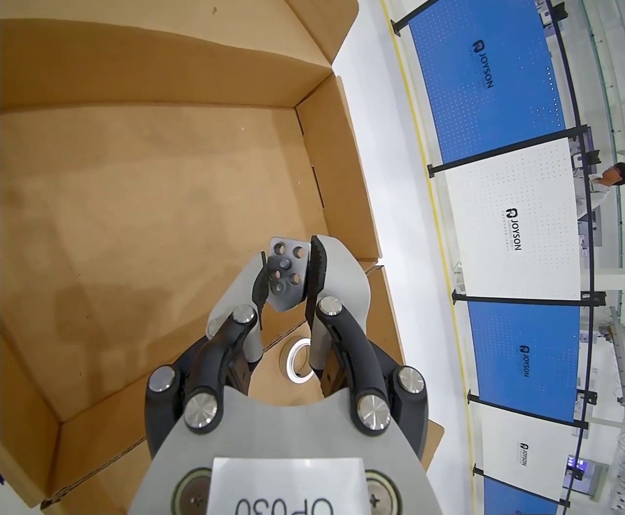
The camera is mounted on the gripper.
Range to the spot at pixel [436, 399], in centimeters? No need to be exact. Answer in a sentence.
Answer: The spot at pixel [436, 399] is at a depth of 218 centimeters.
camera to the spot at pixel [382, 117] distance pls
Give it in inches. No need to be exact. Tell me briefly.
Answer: The depth of the spot at pixel [382, 117] is 71 inches.
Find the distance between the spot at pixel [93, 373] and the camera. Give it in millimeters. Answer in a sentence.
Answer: The camera sees the spot at pixel [93, 373] at a depth of 158 millimeters.
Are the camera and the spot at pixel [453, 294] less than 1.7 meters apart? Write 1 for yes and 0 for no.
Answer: 0
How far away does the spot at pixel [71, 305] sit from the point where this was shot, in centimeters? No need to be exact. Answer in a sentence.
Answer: Seen from the camera, the spot at pixel [71, 305] lies at a depth of 15 centimeters.
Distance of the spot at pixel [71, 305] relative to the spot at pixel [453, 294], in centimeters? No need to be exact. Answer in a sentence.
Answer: Measured point to point, the spot at pixel [453, 294] and the spot at pixel [71, 305] are 313 centimeters apart.
